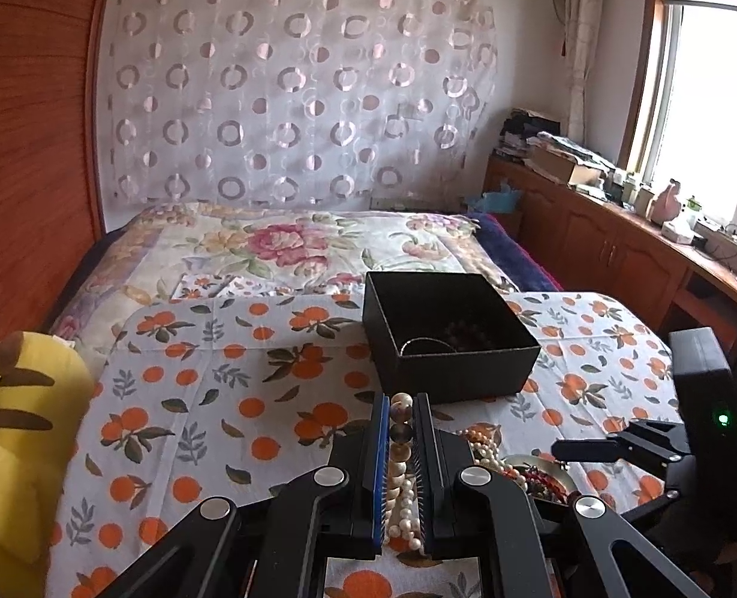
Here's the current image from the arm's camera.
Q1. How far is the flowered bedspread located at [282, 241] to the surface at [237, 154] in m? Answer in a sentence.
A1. The Euclidean distance from the flowered bedspread located at [282, 241] to the surface at [237, 154] measures 1.04 meters.

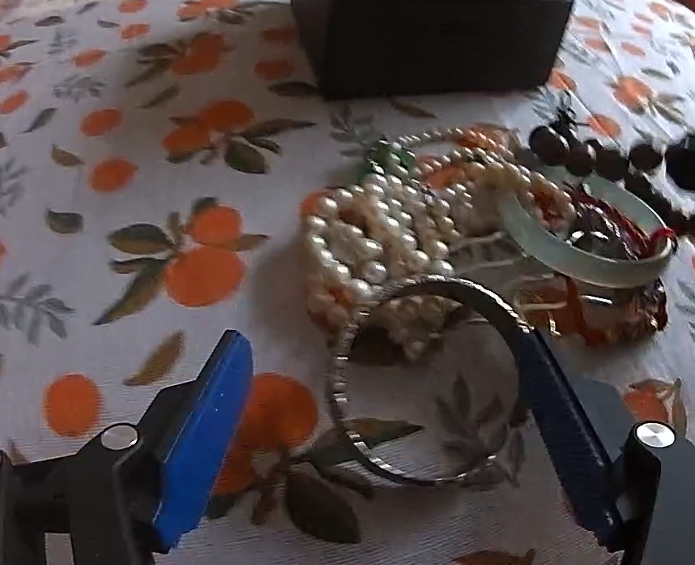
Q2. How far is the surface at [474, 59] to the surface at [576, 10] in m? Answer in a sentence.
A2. The Euclidean distance from the surface at [474, 59] to the surface at [576, 10] measures 0.19 meters.

